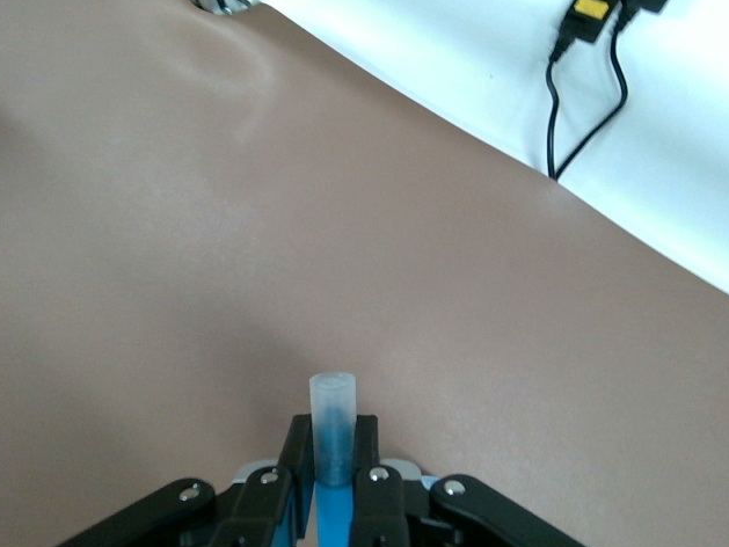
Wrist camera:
What's the range from the camera to the blue marker at (335, 415)?
=> around 14.6 cm
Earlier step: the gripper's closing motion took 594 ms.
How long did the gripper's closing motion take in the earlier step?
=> The gripper's closing motion took 594 ms.
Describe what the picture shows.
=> A black gripper holds a blue object with a translucent end in front of a smooth beige-brown surface, with black cables on a bright white area at the upper right.
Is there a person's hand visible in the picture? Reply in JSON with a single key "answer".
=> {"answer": "no"}
What's the depth of the point at (449, 482) in this frame?
=> around 11.1 cm
Estimate depth: the point at (385, 425).
=> around 39.1 cm
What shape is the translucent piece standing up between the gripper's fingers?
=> A cylinder
Roughly how far is the blue marker at (335, 415) from the point at (488, 159) in the actual scene?
=> around 37.5 cm
